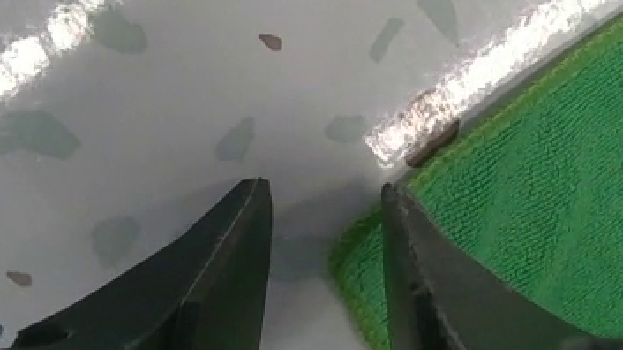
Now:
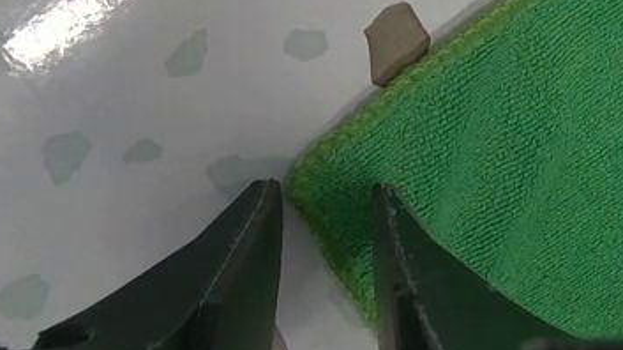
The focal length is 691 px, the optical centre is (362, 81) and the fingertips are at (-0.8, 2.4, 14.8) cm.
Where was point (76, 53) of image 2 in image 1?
[128, 141]
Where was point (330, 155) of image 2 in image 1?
[367, 234]
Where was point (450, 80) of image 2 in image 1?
[480, 161]
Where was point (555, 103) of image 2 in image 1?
[572, 180]
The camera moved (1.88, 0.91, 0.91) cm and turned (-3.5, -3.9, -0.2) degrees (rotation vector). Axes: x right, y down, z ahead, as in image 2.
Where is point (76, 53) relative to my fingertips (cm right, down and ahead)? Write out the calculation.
Match in image 1: (128, 141)
Lens distortion: small
Corrected for the turn = (128, 141) rotated by (3.5, 3.9, 0.2) degrees = (180, 97)
Disparity in x = 180 - 76 = 104 px
Pixels from centre = 180 - 362 = -182 px
Depth = (focal length * move right - pixels from centre * move ahead) / disparity = (691 * 1.88 - (-182) * 0.91) / 104 = (1299.08 - (-165.62)) / 104 = 1464.7 / 104 = 14.1 cm
Right of the camera = (x - centre x) * depth / focal length = (76 - 362) * 14.1 / 691 = -5.8 cm
Down from the camera = (y - centre y) * depth / focal length = (53 - 81) * 14.1 / 691 = -0.6 cm
From the fingertips = (right, down, depth) - fingertips = (-5.8, -0.6, 14.1) - (-0.8, 2.4, 14.8) = (-5.0, -3.0, -0.7) cm
Is that point where the fingertips would close? no
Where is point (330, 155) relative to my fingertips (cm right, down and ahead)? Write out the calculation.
Match in image 1: (367, 234)
Lens distortion: small
Corrected for the turn = (367, 234) rotated by (3.5, 3.9, 0.2) degrees = (413, 191)
Disparity in x = 413 - 330 = 83 px
Pixels from centre = 413 - 362 = 51 px
Depth = (focal length * move right - pixels from centre * move ahead) / disparity = (691 * 1.88 - 51 * 0.91) / 83 = (1299.08 - 46.41) / 83 = 1252.67 / 83 = 15.1 cm
Right of the camera = (x - centre x) * depth / focal length = (330 - 362) * 15.1 / 691 = -0.7 cm
Down from the camera = (y - centre y) * depth / focal length = (155 - 81) * 15.1 / 691 = 1.6 cm
From the fingertips = (right, down, depth) - fingertips = (-0.7, 1.6, 15.1) - (-0.8, 2.4, 14.8) = (0.1, -0.8, 0.3) cm
Is that point where the fingertips would close? maybe
